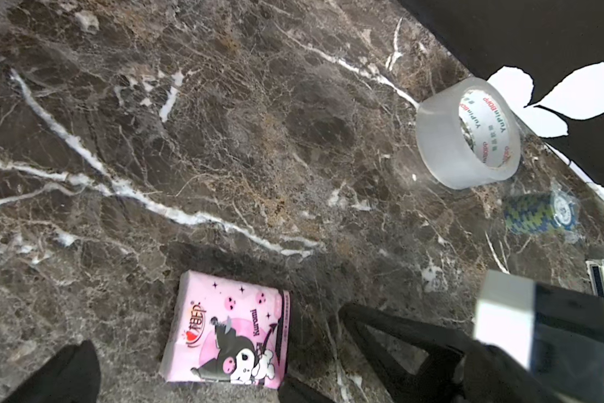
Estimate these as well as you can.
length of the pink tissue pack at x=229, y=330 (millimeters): 70
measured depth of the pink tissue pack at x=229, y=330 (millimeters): 212
